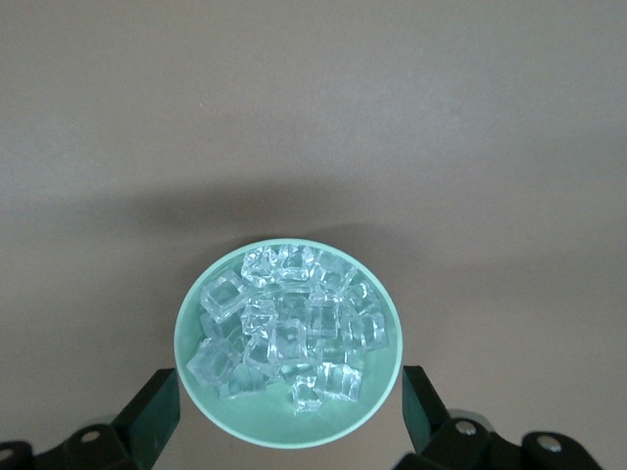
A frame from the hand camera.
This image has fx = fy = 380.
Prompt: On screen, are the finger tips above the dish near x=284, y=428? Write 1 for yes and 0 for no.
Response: 1.

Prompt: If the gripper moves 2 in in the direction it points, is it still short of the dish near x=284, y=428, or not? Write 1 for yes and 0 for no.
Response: 1

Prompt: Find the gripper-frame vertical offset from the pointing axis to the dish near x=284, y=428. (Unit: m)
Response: It's 0.074 m down in the gripper's frame.

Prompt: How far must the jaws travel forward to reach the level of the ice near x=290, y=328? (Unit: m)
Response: Roughly 0.076 m ahead of the tips.

